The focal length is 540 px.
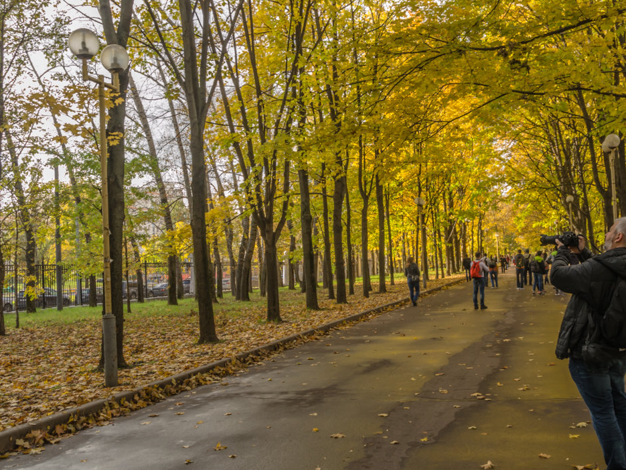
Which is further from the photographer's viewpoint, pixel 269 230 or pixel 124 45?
pixel 269 230

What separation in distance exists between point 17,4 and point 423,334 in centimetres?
1528

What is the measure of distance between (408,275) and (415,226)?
2276 cm

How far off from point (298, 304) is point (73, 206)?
9.14m

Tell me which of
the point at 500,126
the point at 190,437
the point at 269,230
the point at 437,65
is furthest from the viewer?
the point at 269,230

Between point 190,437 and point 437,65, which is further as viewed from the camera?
point 437,65

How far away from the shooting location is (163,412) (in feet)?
22.6

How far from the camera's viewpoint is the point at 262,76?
62.6 feet

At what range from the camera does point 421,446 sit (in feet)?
15.9

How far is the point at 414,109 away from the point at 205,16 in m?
5.33

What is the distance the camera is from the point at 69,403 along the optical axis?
6.97 m

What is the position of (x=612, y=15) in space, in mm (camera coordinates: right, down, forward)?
(4670, -3420, 8303)

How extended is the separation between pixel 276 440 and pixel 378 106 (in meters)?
7.87

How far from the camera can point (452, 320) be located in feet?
49.2

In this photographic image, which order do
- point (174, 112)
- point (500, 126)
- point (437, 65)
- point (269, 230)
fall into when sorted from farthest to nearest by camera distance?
point (174, 112) > point (269, 230) > point (500, 126) > point (437, 65)

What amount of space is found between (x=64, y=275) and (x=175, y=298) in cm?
670

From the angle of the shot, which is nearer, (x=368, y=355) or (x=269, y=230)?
(x=368, y=355)

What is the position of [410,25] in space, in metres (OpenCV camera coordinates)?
(1.92, -4.12, 10.68)

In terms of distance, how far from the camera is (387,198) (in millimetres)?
29858

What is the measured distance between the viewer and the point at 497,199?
29.3 m

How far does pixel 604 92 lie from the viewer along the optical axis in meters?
10.1

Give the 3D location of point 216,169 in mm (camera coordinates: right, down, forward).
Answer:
(-5168, -3491, 29683)

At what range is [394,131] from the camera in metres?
11.6
